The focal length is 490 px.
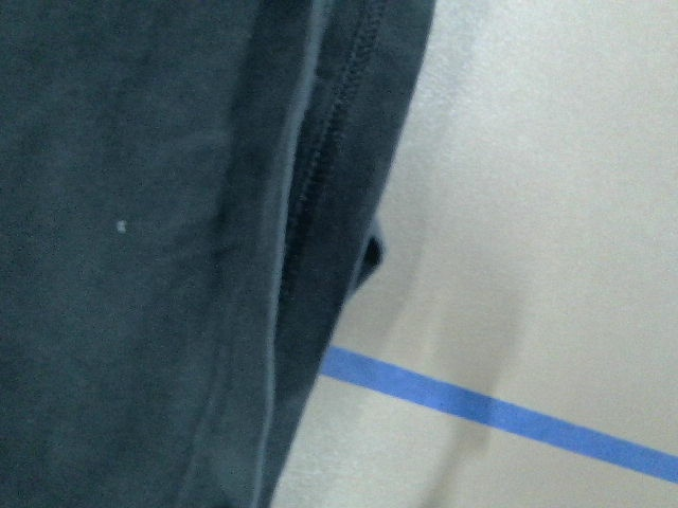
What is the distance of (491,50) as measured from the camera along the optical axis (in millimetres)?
156

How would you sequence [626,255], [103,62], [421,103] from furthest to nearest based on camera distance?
1. [626,255]
2. [421,103]
3. [103,62]

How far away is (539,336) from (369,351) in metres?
0.06

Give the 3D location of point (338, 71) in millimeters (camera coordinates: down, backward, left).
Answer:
(-51, -137, 1)

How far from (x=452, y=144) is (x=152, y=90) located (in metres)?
0.09

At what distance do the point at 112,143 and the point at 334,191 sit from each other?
6.0 cm

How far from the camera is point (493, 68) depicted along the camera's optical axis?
157 mm

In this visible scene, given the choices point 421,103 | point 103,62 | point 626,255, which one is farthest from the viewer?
point 626,255

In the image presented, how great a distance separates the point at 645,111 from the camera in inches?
6.78

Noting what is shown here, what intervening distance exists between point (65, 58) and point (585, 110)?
160 millimetres

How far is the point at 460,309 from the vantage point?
0.530 ft

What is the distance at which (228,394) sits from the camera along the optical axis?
0.456 ft

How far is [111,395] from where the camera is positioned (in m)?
0.14

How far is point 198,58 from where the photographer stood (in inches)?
5.20

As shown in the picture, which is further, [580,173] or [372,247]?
[580,173]

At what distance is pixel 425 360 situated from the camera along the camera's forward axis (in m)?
0.16

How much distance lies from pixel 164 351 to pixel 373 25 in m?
0.11

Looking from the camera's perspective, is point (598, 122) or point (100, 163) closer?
point (100, 163)

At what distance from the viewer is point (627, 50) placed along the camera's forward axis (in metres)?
0.17

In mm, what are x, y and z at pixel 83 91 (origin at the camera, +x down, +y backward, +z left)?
(-42, -128, 67)

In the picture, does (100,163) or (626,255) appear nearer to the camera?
(100,163)

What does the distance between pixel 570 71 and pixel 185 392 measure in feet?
0.52

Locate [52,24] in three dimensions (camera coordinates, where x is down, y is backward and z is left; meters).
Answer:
(-0.058, -0.123, 0.073)
